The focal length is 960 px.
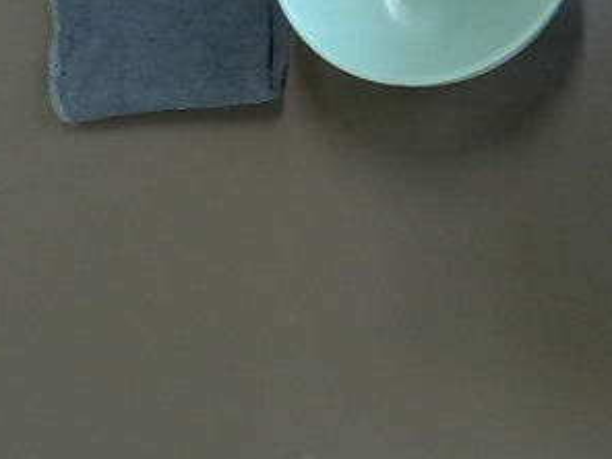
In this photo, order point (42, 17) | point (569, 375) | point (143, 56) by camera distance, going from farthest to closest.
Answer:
1. point (42, 17)
2. point (143, 56)
3. point (569, 375)

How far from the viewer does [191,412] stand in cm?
46.7

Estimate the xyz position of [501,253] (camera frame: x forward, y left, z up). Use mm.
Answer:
(417, -86, -10)

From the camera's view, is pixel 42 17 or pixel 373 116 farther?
pixel 42 17

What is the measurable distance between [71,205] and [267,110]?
4.60 inches

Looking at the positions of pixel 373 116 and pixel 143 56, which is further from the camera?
pixel 143 56

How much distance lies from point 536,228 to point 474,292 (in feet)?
0.129

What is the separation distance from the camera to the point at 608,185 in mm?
402

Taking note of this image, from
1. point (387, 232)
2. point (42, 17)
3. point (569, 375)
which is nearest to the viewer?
point (569, 375)

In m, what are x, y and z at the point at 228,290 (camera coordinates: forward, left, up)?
(0.465, 0.037, -0.030)

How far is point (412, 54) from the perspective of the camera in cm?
41.8

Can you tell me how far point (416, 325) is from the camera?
42.9cm

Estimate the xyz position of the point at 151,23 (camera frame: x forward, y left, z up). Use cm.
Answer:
(48.2, 7.6, 10.1)

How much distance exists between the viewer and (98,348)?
1.604 ft

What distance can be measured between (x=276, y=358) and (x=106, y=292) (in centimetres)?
9.8

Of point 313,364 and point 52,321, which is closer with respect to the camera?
point 313,364

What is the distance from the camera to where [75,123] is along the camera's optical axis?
50.3 cm

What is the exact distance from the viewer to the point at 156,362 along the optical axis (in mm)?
476

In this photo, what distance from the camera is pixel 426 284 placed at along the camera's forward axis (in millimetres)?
429

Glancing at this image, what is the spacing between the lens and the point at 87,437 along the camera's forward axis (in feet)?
1.597

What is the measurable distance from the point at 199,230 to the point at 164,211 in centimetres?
2.2

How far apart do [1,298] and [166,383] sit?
10.7 centimetres

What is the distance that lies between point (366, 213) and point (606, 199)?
108 mm
